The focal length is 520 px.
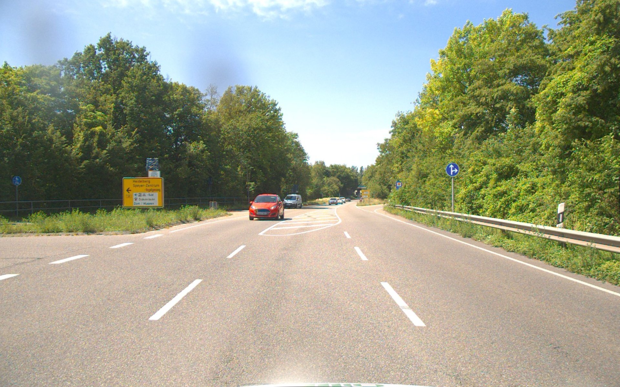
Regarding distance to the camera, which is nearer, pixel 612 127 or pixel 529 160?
pixel 612 127

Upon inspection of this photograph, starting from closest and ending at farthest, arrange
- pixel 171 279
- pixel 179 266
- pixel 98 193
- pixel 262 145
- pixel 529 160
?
pixel 171 279, pixel 179 266, pixel 529 160, pixel 98 193, pixel 262 145

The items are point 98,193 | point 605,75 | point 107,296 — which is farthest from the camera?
point 98,193

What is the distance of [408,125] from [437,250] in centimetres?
4194

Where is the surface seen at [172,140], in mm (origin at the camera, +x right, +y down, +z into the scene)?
(-14184, -4716, 51921)

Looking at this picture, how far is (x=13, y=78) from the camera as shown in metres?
38.7

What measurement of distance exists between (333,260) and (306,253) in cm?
168

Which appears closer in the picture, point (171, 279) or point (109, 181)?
point (171, 279)

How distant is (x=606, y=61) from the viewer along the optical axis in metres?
15.4

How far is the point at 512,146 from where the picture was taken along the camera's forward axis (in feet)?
85.8

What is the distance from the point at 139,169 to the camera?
4758 cm

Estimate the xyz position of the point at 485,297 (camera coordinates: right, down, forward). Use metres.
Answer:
(2.52, 1.51, 7.70)

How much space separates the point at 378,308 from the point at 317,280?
2.32 m

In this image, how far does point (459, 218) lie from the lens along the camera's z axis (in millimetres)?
20885

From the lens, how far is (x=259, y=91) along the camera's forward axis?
73.0 m

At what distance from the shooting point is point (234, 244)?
1525cm

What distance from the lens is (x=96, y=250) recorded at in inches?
530

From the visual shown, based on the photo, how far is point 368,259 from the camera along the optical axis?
12.0m

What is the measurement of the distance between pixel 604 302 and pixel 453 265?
151 inches

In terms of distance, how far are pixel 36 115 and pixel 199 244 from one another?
34624mm

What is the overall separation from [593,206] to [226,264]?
32.7 ft

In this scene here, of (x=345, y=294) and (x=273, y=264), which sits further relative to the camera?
(x=273, y=264)

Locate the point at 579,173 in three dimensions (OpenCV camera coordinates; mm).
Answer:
(7499, -447, 14805)
